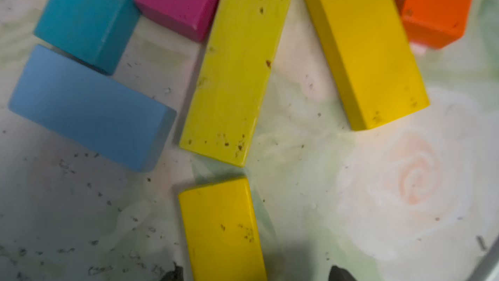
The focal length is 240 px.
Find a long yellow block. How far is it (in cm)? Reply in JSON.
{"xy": [217, 210], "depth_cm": 9.7}
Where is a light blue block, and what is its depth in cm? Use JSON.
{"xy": [65, 97], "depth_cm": 9.4}
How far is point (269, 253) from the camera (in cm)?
10.8
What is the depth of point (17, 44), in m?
0.11
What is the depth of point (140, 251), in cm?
10.7
